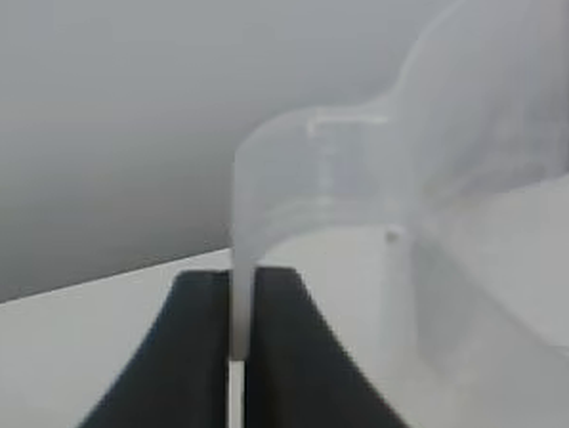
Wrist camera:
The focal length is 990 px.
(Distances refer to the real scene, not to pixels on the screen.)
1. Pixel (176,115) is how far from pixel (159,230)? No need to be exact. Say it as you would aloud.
eighty-four millimetres
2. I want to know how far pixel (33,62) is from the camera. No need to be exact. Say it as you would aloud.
five hundred thirty-three millimetres
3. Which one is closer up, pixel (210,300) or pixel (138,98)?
pixel (210,300)
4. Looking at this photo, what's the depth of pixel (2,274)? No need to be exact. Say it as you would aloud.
six hundred fifteen millimetres
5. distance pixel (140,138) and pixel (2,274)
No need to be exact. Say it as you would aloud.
one hundred twenty-seven millimetres
